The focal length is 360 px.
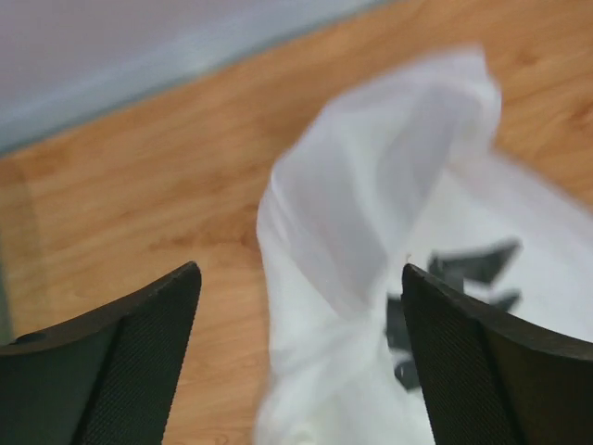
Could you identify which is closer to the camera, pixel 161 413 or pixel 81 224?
pixel 161 413

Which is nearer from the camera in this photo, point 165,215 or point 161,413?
point 161,413

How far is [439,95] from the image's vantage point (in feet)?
1.017

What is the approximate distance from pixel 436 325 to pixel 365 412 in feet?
0.831

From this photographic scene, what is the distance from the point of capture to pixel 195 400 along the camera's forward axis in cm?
33.6

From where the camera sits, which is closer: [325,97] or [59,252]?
[325,97]

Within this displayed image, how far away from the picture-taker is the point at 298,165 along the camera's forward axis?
32.4 centimetres

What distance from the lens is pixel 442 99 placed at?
0.311m

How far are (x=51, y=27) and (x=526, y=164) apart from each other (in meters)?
0.386

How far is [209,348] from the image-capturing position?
0.334m

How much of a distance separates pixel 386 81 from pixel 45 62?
28.2cm

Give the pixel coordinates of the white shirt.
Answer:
[371, 214]

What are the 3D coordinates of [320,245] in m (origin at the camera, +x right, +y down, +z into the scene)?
(0.015, 0.018, 0.324)

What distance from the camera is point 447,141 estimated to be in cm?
31.3

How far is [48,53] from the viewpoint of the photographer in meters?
0.277

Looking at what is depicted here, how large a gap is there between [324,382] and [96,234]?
0.254m

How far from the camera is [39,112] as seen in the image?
33.5 centimetres

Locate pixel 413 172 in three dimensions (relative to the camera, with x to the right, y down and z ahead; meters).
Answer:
(0.097, -0.046, 0.316)
